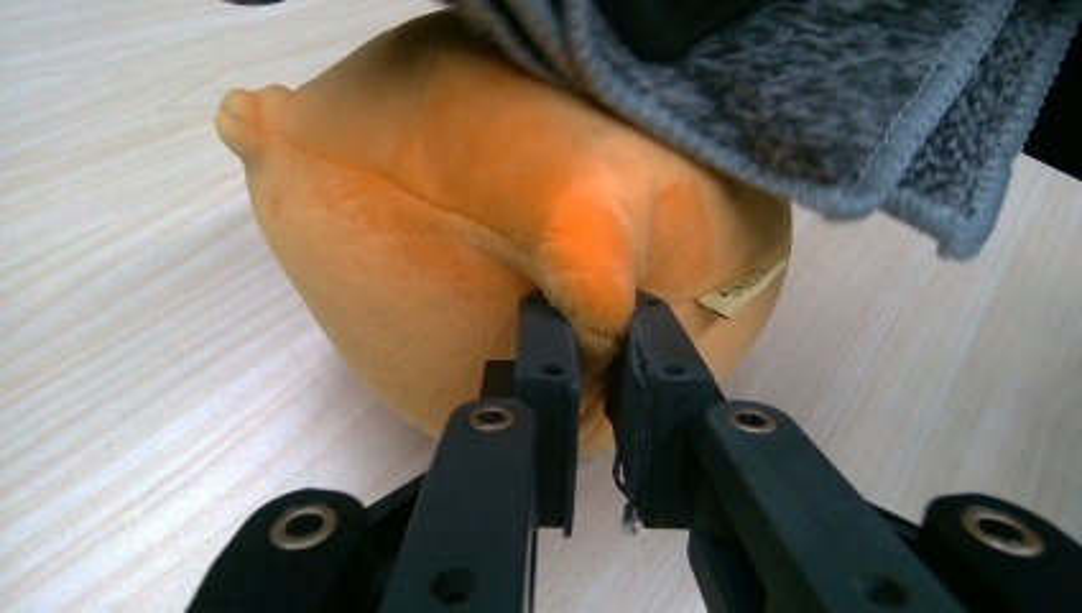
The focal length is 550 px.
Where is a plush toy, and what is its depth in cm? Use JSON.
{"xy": [455, 190], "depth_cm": 11.3}
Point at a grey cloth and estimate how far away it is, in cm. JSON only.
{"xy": [858, 103], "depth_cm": 9.1}
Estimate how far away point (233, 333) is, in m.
0.184
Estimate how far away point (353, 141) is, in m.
0.107
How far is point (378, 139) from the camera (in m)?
0.104
